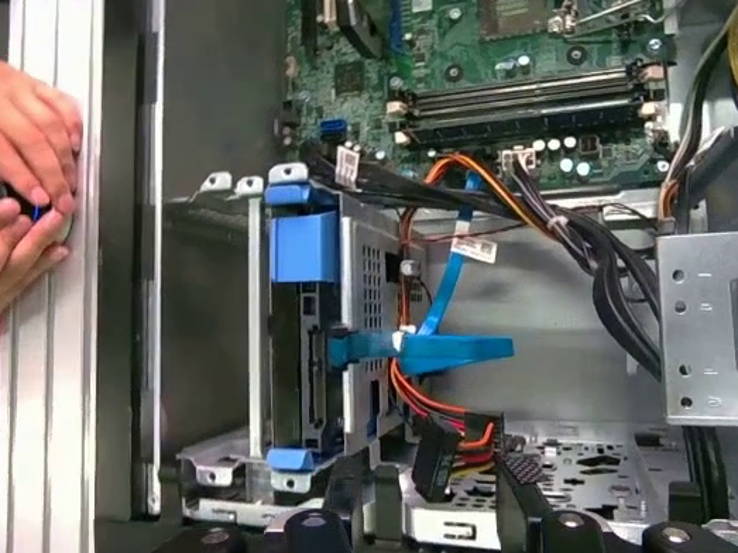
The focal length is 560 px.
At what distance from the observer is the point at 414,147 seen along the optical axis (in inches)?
13.82

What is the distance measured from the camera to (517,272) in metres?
0.351

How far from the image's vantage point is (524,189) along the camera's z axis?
0.285m

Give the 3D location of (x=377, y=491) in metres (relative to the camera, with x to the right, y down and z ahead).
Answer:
(0.003, 0.076, 0.199)

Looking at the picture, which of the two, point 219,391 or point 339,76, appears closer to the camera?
point 219,391

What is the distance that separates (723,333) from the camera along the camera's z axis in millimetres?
170

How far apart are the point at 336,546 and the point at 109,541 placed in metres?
0.175

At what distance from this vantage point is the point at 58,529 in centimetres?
46.7

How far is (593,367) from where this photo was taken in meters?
0.333

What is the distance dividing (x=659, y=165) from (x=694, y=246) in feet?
0.511

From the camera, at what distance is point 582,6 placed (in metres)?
0.322

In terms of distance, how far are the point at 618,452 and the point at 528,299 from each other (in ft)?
0.333

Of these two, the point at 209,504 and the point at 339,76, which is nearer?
the point at 209,504

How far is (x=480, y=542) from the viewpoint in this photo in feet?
0.611

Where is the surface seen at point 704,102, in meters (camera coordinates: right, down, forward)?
(0.192, -0.100, 0.307)

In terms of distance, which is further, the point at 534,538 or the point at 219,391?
the point at 219,391

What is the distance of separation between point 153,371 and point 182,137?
108 millimetres

